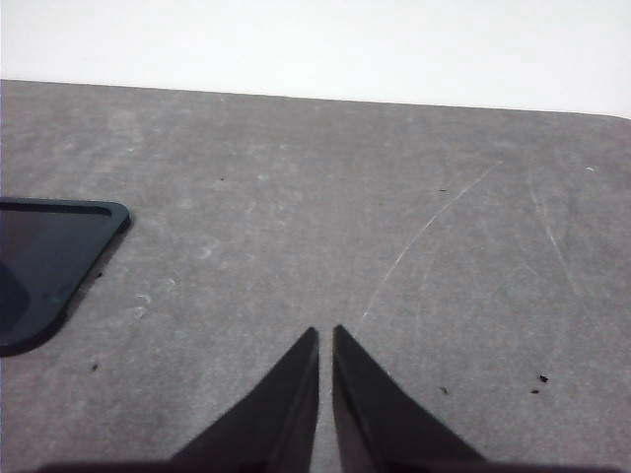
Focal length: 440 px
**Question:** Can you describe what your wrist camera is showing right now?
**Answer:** I see a mostly bare, grey, worn surface with pale scratches and a few small dark specks. A dark, shallow object with a rounded corner, like a tray, is partly in view at the left edge. The dark, blurry tips of my gripper are at the bottom, and the background beyond the surface is plain white.

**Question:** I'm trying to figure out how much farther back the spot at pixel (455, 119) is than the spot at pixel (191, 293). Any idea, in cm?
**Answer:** 35.2

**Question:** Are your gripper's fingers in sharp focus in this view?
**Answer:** No, they look blurry, while the surface beyond them is clearer.

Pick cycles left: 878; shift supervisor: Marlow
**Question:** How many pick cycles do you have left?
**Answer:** 878 pick cycles.

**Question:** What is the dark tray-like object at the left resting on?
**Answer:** The grey, scratched surface.

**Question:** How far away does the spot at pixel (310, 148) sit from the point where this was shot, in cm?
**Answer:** 53.0

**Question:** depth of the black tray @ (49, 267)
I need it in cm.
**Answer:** 31.1

